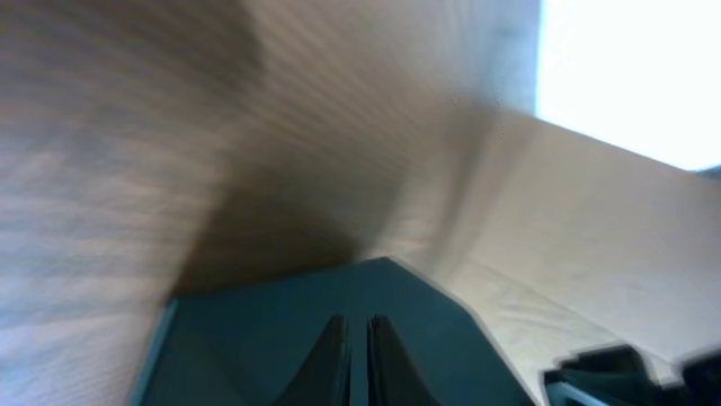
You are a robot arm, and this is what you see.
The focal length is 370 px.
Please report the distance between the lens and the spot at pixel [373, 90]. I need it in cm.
It's roughly 20 centimetres from the lens.
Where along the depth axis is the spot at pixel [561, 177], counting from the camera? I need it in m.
About 0.92 metres.
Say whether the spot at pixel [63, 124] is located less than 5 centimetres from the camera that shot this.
no
